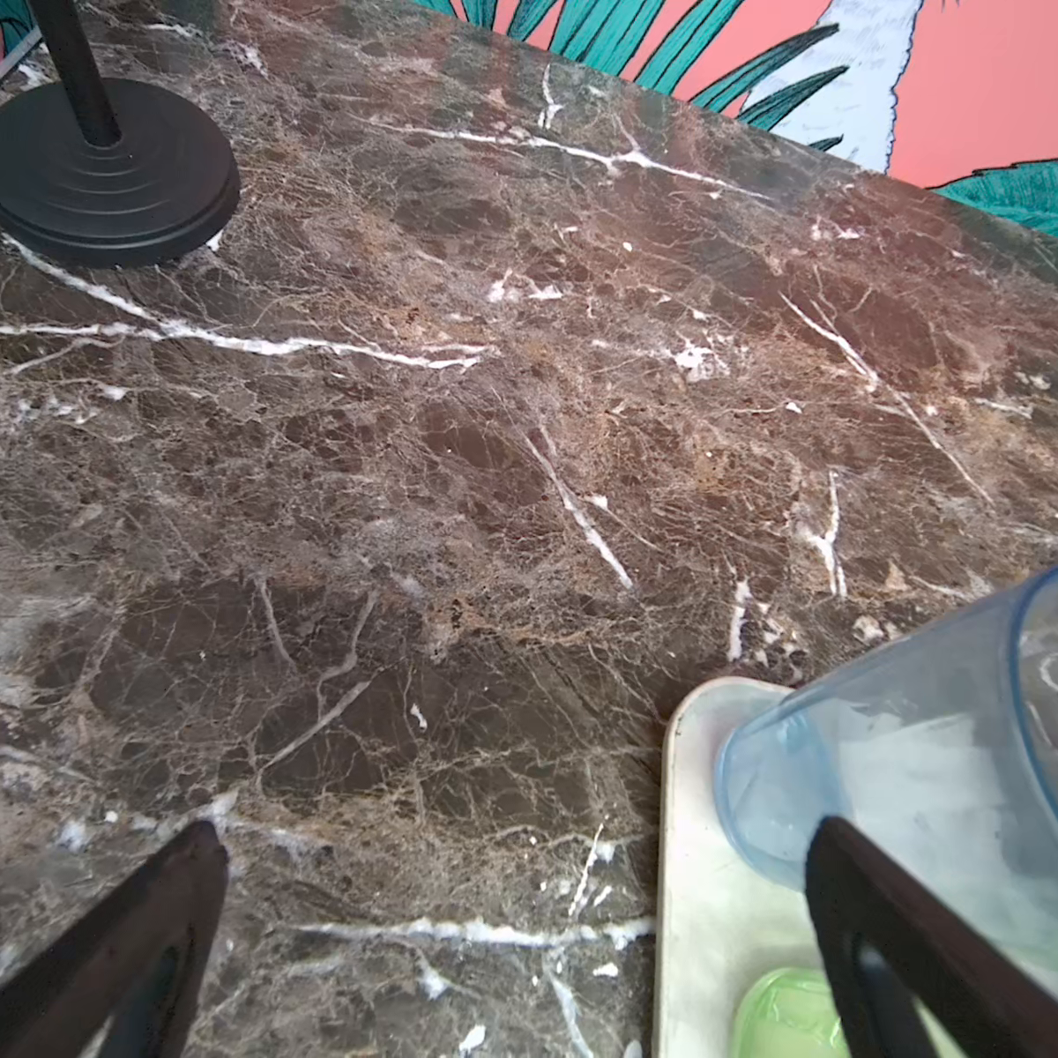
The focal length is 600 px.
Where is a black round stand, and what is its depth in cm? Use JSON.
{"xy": [107, 174], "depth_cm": 28.2}
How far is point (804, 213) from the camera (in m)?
0.429
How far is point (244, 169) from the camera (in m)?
0.330
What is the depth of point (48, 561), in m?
0.226
